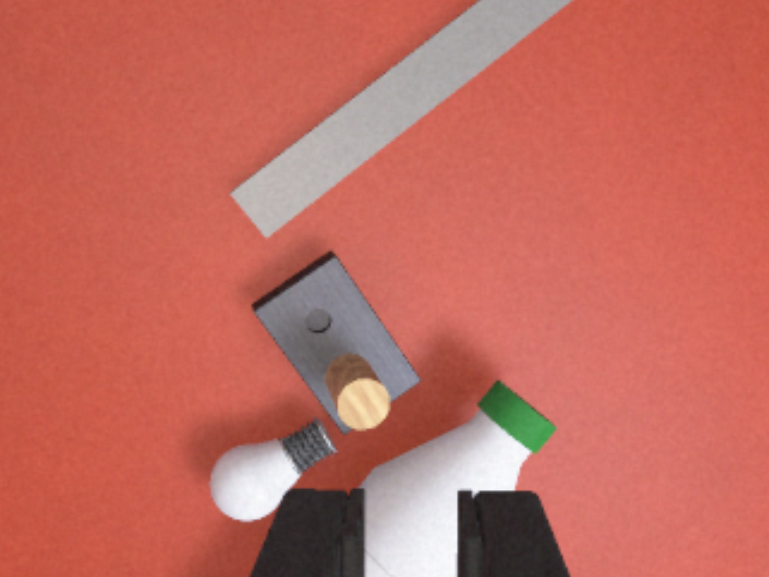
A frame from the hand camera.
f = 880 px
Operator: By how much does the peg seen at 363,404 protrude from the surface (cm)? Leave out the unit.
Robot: 3
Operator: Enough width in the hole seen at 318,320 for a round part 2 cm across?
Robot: No.
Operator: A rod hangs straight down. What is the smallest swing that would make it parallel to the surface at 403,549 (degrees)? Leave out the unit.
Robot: 60
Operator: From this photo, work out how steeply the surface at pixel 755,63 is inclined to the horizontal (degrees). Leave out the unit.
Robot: 0
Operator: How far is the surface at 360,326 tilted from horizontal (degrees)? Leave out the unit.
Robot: 0
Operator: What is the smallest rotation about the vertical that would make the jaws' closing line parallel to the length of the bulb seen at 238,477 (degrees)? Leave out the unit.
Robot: 29
